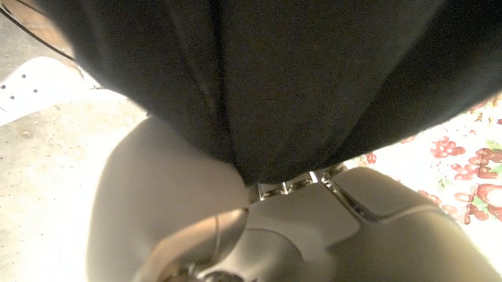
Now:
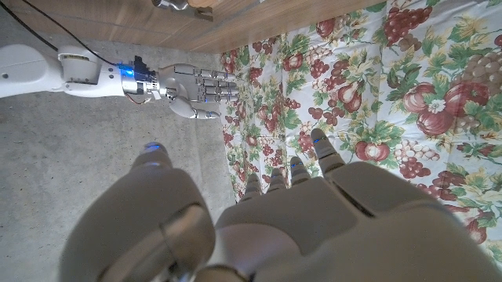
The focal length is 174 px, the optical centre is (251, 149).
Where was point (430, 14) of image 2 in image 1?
out of view
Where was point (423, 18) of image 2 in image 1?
out of view
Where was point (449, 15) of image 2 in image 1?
out of view
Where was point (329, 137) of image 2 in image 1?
hidden
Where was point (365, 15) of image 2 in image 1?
out of view
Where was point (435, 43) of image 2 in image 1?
out of view
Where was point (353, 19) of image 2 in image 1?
out of view
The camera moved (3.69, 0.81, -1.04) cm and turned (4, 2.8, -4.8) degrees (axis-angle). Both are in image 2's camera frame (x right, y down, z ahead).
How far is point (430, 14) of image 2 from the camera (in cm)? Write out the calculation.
Match in image 1: out of view, so can't triangulate
Depth by eye ≈ 40.5 cm
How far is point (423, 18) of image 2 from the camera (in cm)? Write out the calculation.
Match in image 1: out of view, so can't triangulate
Depth by eye ≈ 41.3 cm
